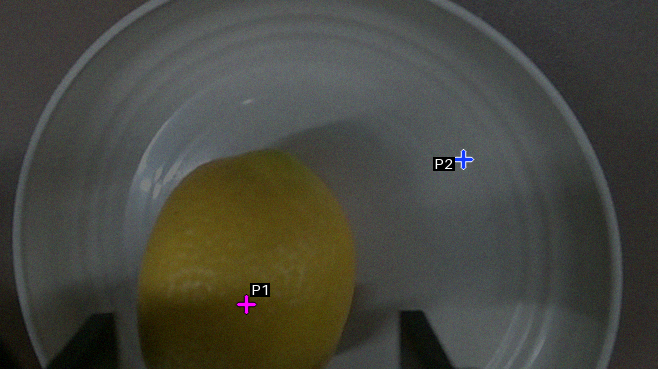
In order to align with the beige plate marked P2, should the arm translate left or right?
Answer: For the beige plate marked P2, it's right.
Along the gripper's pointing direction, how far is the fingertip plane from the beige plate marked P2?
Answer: Roughly 0.8 centimeters.
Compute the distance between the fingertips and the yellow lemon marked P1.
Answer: The yellow lemon marked P1 is 4.1 centimeters away.
